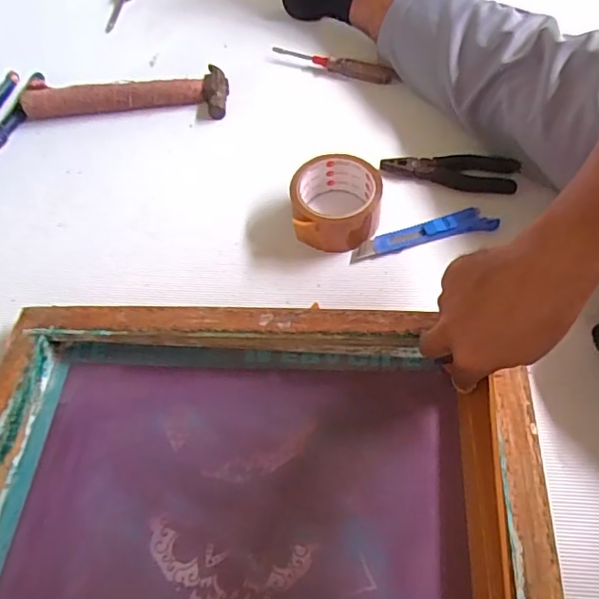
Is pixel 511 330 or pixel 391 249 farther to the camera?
pixel 391 249

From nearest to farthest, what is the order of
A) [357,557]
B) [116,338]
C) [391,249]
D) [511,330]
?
1. [511,330]
2. [357,557]
3. [116,338]
4. [391,249]

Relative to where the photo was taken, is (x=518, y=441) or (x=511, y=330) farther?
(x=518, y=441)

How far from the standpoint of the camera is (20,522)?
43.4cm

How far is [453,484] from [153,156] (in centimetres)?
48.6

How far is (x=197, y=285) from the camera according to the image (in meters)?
0.550

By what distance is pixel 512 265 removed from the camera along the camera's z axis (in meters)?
0.363

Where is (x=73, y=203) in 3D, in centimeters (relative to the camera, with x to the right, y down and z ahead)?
(-25.8, -10.9, 60.6)

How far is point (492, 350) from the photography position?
0.372 metres

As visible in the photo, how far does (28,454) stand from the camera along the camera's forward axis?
1.525 ft

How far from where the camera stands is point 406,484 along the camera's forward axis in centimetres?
43.2

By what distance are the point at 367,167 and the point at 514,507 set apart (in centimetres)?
34.5

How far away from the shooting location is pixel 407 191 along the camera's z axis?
0.597 metres

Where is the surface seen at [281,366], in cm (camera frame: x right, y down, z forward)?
(-1.6, 6.2, 49.3)

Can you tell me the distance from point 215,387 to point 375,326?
0.156 metres

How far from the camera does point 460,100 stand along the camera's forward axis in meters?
0.595

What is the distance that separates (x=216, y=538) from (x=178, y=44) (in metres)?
0.642

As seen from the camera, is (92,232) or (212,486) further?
(92,232)

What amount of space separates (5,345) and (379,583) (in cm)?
38.5

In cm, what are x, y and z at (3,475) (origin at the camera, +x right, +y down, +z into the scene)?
(-24.3, 14.5, 43.4)

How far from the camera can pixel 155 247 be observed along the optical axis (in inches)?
22.70

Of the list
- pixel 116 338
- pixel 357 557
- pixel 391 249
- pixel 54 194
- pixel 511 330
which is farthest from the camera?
pixel 54 194

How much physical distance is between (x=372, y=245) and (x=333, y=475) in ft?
0.776
